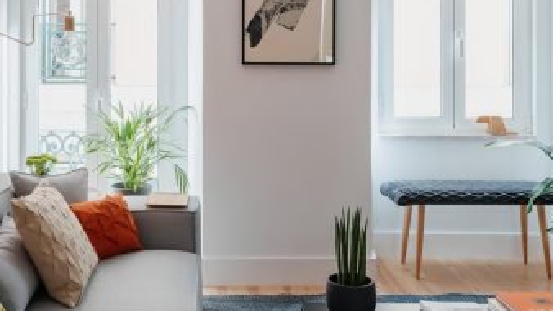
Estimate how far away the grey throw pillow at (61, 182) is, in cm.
308.2
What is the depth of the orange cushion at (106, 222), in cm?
292.8
